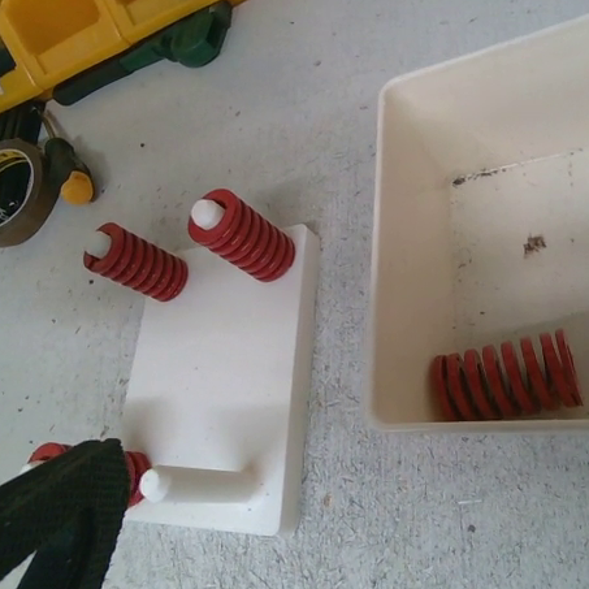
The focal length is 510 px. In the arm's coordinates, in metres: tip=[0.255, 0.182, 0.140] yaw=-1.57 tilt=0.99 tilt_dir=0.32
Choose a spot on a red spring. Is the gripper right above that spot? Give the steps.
Red spring: pixel (486, 385)
Spot straight below the gripper: (502, 493)
Error right in the image ~ 0.003 m
Error up in the image ~ 0.037 m
Image right, in the arm's axes = (cos(yaw), sin(yaw)) = (cos(-1.57), sin(-1.57)) = (0.001, -1.000)
Image up, in the arm's axes = (-sin(yaw), cos(yaw)) = (1.000, 0.001)
Move = error right * image right + error up * image up = 0.003 * (0.001, -1.000) + 0.037 * (1.000, 0.001) = (0.037, -0.003) m
Goal = tip + move = (0.255, 0.182) + (0.037, -0.003) = (0.292, 0.179) m
Length of the move = sqrt(0.037**2 + (-0.003)**2) = 0.037 m
Lined up (within 0.02 m)? 0.037 >= 0.02, so no
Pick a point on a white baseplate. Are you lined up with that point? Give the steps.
White baseplate: pixel (217, 397)
Spot straight below the gripper: (502, 493)
Error right in the image ~ -0.142 m
Error up in the image ~ 0.051 m
Image right, in the arm's axes = (cos(yaw), sin(yaw)) = (cos(-1.57), sin(-1.57)) = (0.001, -1.000)
Image up, in the arm's axes = (-sin(yaw), cos(yaw)) = (1.000, 0.001)
Move = error right * image right + error up * image up = -0.142 * (0.001, -1.000) + 0.051 * (1.000, 0.001) = (0.051, 0.142) m
Goal = tip + move = (0.255, 0.182) + (0.051, 0.142) = (0.306, 0.324) m
Length of the move = sqrt(0.051**2 + 0.142**2) = 0.151 m
Lined up (within 0.02 m)? 0.151 >= 0.02, so no
